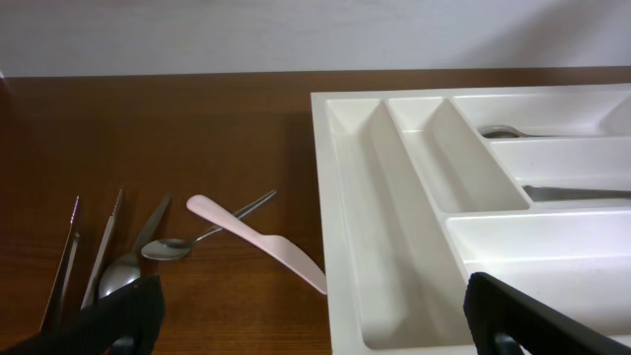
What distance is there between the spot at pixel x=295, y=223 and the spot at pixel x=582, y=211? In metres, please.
~0.244 metres
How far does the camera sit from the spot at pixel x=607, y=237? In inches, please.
~10.5 inches
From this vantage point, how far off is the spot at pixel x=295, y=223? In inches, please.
~12.5 inches
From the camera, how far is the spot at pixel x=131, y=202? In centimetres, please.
~34.0 centimetres
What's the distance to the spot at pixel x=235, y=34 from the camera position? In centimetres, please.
~55.8 centimetres
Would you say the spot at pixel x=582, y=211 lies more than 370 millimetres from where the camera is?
no
